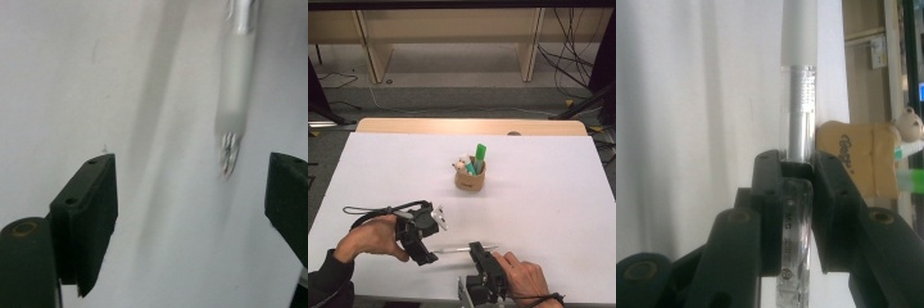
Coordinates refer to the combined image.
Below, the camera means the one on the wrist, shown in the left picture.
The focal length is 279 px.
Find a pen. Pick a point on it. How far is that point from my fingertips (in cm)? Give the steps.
Where the fingertips would meet: pixel (195, 169), depth ≈ 11.2 cm
Pen: pixel (234, 96), depth ≈ 16.3 cm
Forward = object depth - fingertip depth = 16.3 - 11.2 = 5.1 cm
Right of the fingertips ≈ 2.7 cm
Down from the fingertips ≈ -4.0 cm
Distance = √(forward² + right² + down²) = √(5.1² + 2.7² + (-4.0)²) = 7.0 cm
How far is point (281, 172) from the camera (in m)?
0.09
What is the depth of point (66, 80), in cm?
16.2
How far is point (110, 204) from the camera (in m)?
0.10
